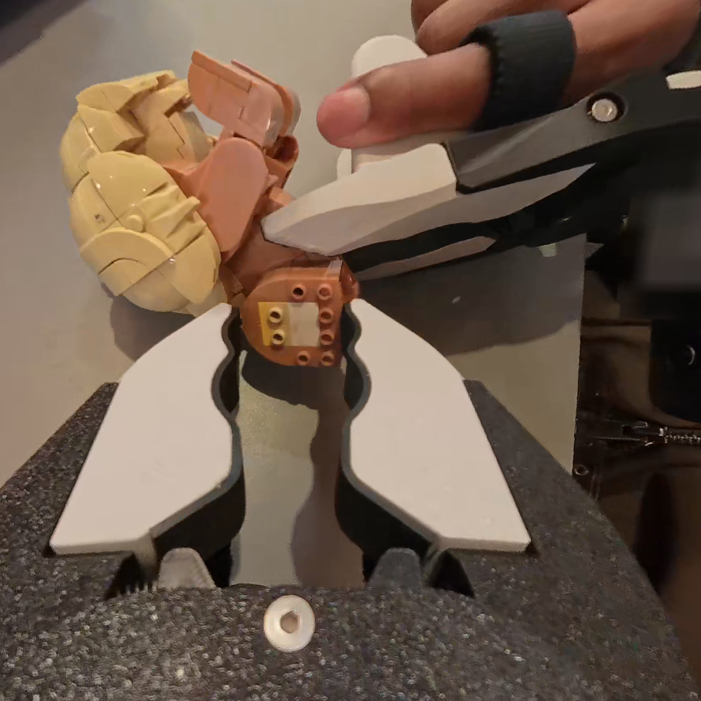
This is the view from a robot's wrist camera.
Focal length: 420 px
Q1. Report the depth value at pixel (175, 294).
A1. around 12.2 cm

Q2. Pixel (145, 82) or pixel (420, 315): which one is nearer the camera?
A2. pixel (145, 82)

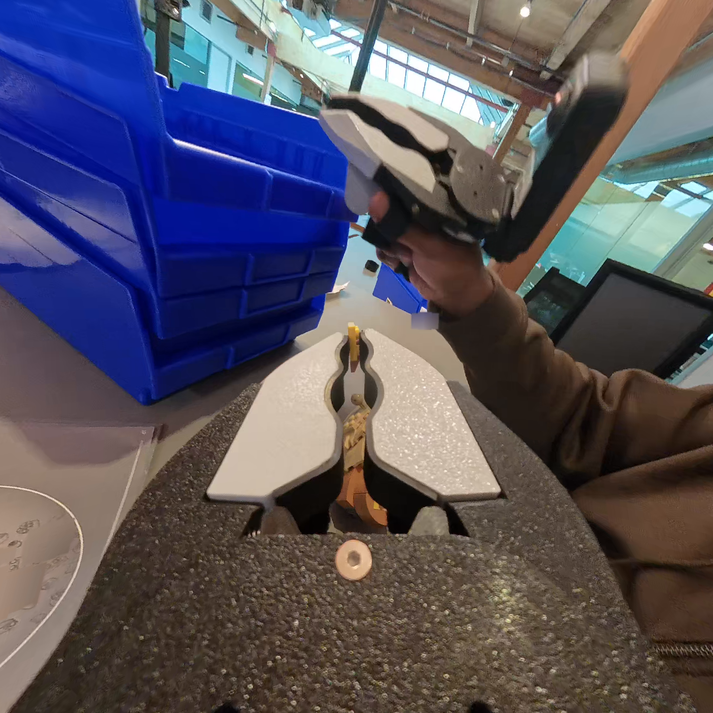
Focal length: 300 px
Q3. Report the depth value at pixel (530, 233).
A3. around 22.5 cm

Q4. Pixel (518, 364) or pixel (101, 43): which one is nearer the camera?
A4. pixel (101, 43)

